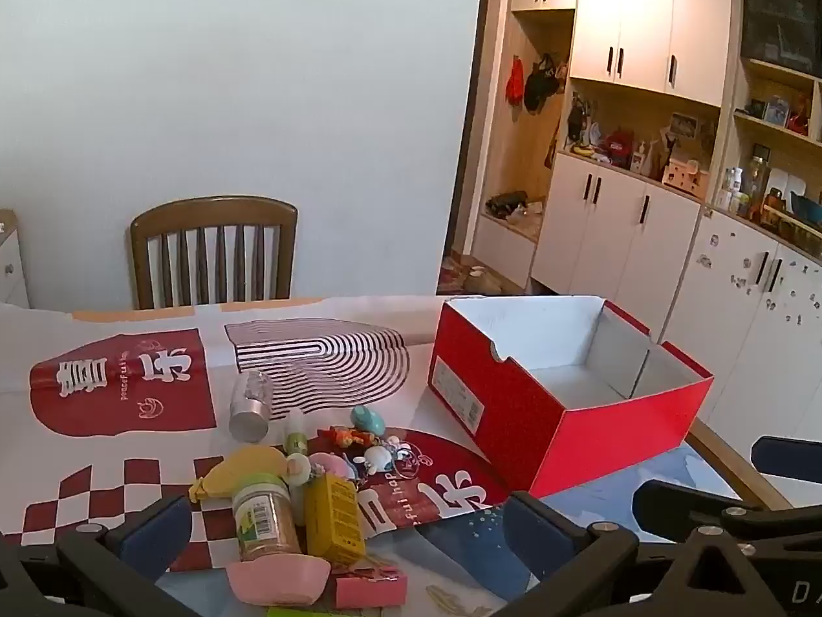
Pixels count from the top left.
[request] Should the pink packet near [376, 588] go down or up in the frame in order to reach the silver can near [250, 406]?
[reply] up
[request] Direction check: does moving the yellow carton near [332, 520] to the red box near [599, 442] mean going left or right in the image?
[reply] right
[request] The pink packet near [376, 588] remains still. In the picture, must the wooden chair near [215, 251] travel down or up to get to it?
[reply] down
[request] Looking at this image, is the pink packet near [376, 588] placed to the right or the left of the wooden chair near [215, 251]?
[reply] right
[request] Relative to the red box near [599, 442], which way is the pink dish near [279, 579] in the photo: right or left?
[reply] left
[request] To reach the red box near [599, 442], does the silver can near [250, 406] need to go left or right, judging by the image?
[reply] right
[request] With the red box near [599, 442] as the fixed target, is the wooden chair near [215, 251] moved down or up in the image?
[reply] down
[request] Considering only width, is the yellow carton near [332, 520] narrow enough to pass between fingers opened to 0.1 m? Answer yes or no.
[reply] yes
